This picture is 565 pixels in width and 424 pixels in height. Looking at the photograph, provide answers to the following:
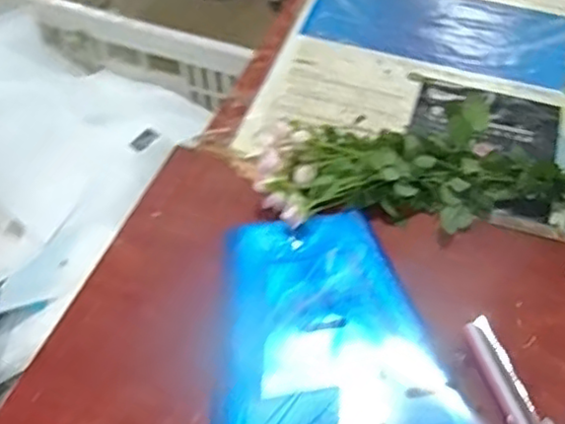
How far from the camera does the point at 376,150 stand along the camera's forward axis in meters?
0.819

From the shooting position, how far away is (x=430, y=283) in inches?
30.24

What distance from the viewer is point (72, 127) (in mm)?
1490

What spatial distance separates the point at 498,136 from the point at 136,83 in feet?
3.100

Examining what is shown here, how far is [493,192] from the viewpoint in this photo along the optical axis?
819 millimetres

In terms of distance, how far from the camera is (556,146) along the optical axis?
903 millimetres

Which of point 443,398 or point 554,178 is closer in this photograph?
point 443,398

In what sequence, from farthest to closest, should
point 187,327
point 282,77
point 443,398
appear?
point 282,77 > point 187,327 > point 443,398

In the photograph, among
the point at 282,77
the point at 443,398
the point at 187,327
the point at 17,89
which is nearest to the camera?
the point at 443,398

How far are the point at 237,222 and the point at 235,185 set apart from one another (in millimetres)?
59

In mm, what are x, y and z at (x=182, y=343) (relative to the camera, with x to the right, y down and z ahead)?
(-105, 141, 710)

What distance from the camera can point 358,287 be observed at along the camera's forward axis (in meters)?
0.734

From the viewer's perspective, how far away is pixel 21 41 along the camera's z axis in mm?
1588

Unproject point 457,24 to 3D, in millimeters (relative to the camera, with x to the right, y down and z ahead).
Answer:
(289, -308, 1085)

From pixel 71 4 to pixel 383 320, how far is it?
1.213 meters

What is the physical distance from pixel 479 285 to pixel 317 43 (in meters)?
0.482

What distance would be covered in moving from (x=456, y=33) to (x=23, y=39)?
39.81 inches

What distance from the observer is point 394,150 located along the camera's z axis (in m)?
0.817

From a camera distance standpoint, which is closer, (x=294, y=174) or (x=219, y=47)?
(x=294, y=174)

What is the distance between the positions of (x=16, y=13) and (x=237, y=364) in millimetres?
1221

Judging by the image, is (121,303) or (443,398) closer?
(443,398)

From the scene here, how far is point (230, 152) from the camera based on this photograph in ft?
2.947

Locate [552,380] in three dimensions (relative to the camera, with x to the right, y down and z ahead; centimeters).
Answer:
(29.2, 18.2, 67.6)
